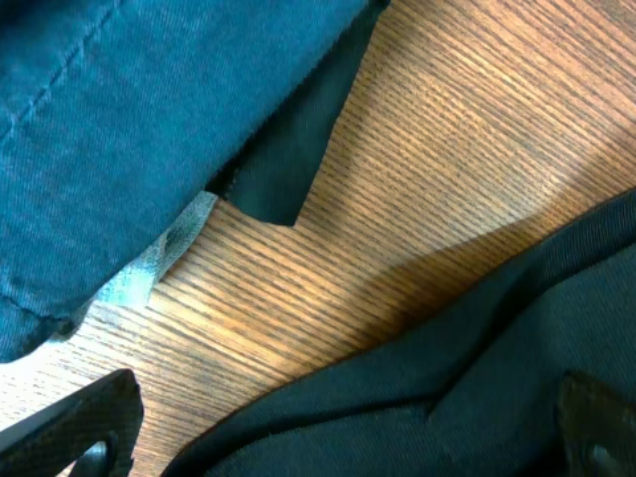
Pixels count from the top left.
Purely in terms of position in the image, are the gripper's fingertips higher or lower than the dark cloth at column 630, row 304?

Lower.

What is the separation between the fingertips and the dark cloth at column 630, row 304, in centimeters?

About 9.4cm.

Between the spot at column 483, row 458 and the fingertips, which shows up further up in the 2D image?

The fingertips.

